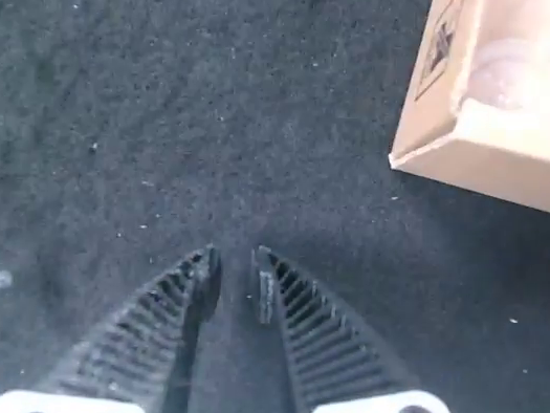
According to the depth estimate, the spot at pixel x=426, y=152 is 0.114 meters from the camera.
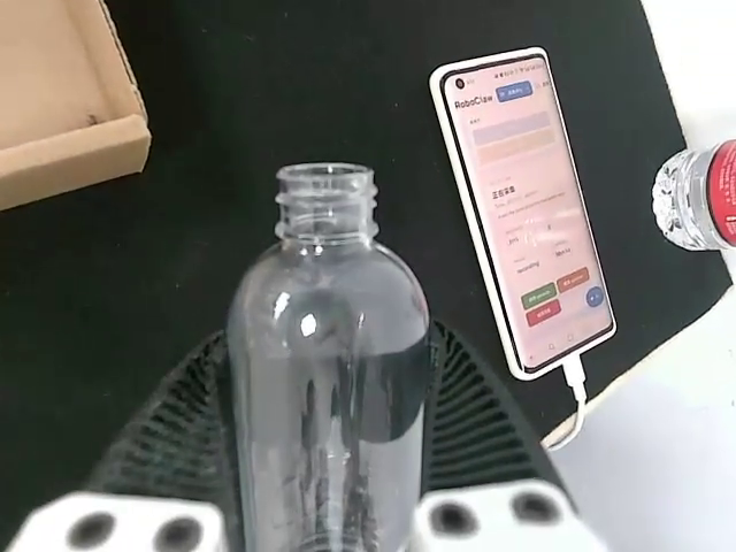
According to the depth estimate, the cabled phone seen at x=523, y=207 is 0.268 meters from the camera.
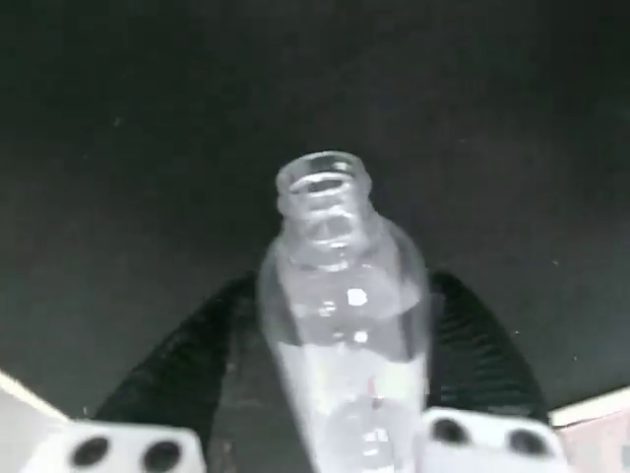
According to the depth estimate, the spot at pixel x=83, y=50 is 0.094 meters from the camera.
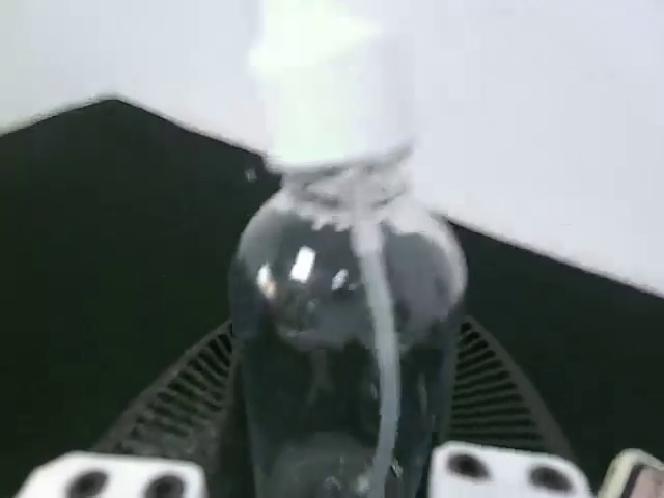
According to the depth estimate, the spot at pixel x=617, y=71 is 0.204 meters from the camera.
